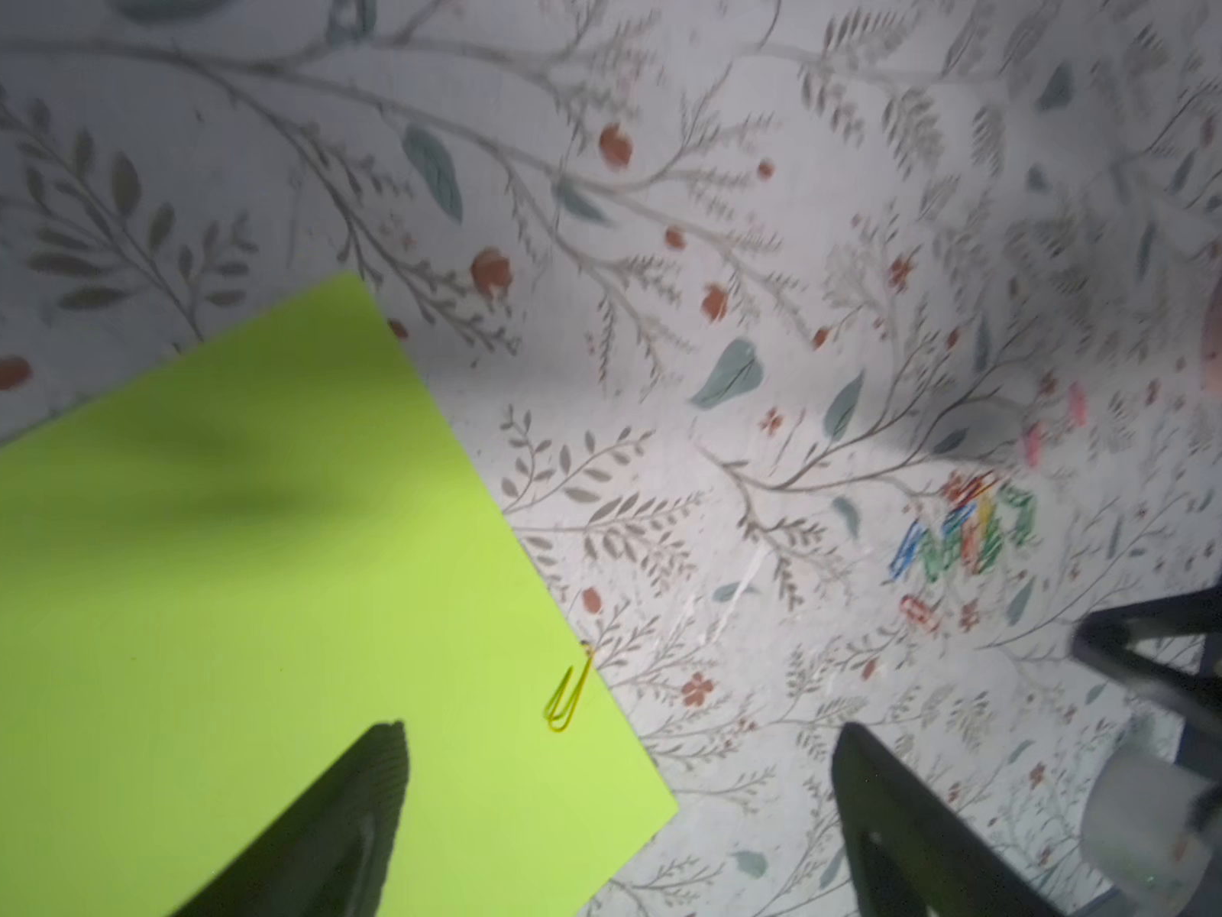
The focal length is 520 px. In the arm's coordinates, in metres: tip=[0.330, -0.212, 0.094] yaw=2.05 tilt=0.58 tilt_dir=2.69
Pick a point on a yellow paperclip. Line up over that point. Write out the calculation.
Yellow paperclip: at (570, 698)
Going straight down, the gripper lands at: (501, 598)
Gap right in the picture ≈ 0.023 m
Gap up in the picture ≈ -0.038 m
Picture right, in the arm's axes = (cos(yaw), sin(yaw)) = (cos(2.05), sin(2.05)) = (-0.461, 0.887)
Picture up, in the arm's axes = (-sin(yaw), cos(yaw)) = (-0.887, -0.461)
Move = gap right * picture right + gap up * picture up = 0.023 * (-0.461, 0.887) + (-0.038) * (-0.887, -0.461) = (0.023, 0.038) m
New position = tip + move = (0.330, -0.212) + (0.023, 0.038) = (0.353, -0.174) m
Length of the move = sqrt(0.023^2 + 0.038^2) = 0.044 m
Lined up already (within 0.02 m)? 0.044 >= 0.02, so no
